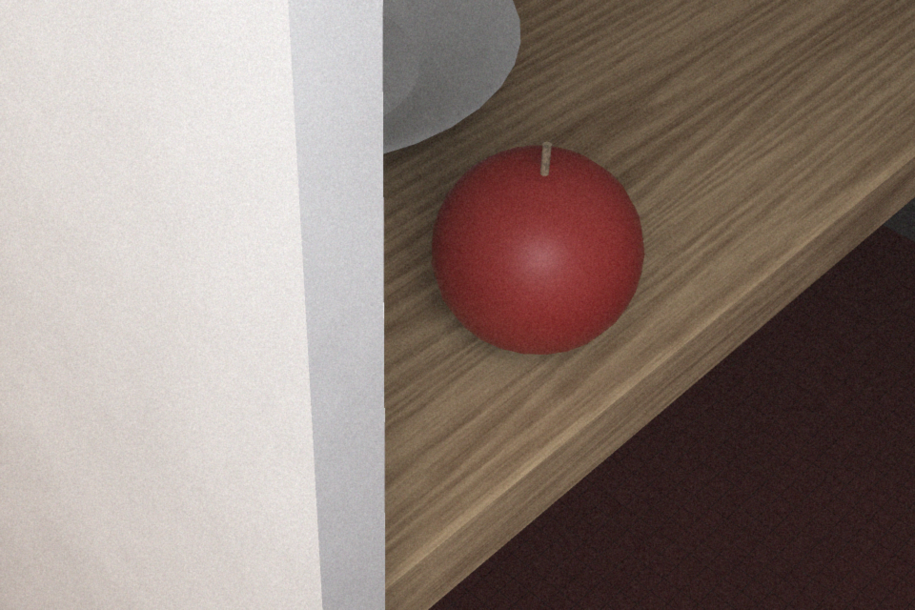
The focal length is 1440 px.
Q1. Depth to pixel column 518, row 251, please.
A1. 39.5 centimetres.

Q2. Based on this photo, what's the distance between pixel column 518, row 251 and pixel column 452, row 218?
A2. 2.5 centimetres.

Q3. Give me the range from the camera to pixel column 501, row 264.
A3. 39.6 centimetres.

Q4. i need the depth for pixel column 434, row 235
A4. 41.9 centimetres.

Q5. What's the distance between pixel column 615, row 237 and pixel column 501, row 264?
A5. 3.3 centimetres.

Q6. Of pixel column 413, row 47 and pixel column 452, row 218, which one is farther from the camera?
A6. Pixel column 413, row 47.

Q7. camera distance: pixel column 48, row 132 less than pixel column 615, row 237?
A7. Yes.

